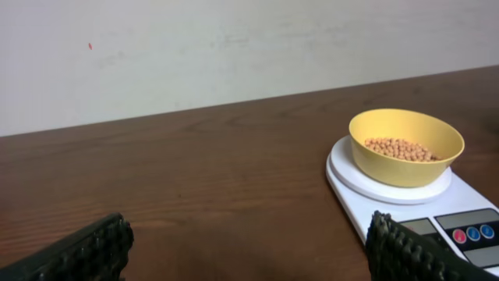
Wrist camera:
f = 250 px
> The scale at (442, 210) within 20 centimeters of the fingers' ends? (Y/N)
N
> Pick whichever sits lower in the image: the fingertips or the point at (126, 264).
the point at (126, 264)
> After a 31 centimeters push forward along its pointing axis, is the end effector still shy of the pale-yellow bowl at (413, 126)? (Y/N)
N
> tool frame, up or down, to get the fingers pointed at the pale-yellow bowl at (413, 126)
down
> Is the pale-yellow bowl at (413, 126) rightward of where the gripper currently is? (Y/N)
Y
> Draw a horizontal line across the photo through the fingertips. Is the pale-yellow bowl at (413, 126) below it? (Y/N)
N
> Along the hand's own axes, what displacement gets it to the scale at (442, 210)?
20.6 centimeters right / 11.3 centimeters down / 13.9 centimeters forward
